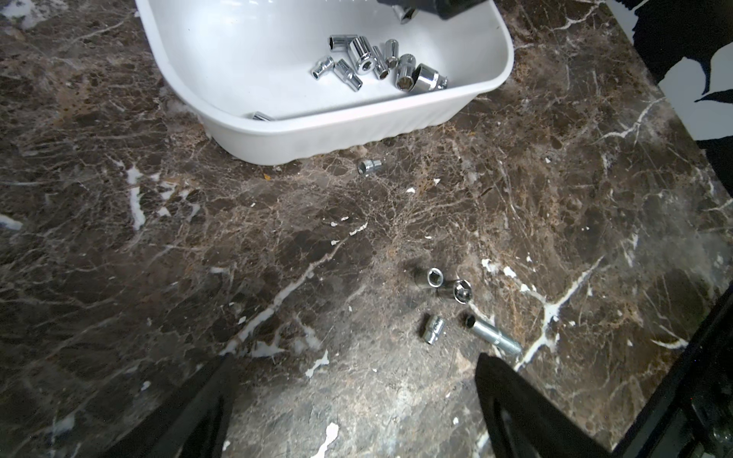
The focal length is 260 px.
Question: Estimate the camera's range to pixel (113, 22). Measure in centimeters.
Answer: Maybe 18.4cm.

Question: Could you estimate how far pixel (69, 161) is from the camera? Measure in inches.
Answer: It's roughly 6.1in from the lens.

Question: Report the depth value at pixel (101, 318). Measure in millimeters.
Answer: Depth: 141mm.

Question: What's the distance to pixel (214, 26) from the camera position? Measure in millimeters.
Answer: 199mm from the camera.

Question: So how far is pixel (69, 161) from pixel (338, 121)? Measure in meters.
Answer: approx 0.166m

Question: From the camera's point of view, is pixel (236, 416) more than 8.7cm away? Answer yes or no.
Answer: Yes.

